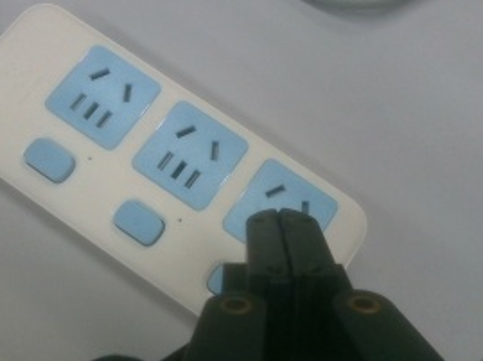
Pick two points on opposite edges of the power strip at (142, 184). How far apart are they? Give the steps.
Physical span ≈ 6.9 cm
Edge pixels: (101, 246), (199, 100)
Apparent span = √((199 - 101)² + (246 - 100)²) = 176 px
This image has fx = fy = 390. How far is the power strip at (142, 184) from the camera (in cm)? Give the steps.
Depth = focal length · physical span / apparent span = 390 · 6.9 / 176 = 15.3 cm
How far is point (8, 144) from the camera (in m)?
0.148
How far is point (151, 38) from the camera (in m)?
0.192
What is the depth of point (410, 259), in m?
0.181
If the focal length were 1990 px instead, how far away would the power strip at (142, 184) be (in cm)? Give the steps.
Depth = focal length · physical span / apparent span = 1990 · 6.9 / 176 = 78.0 cm
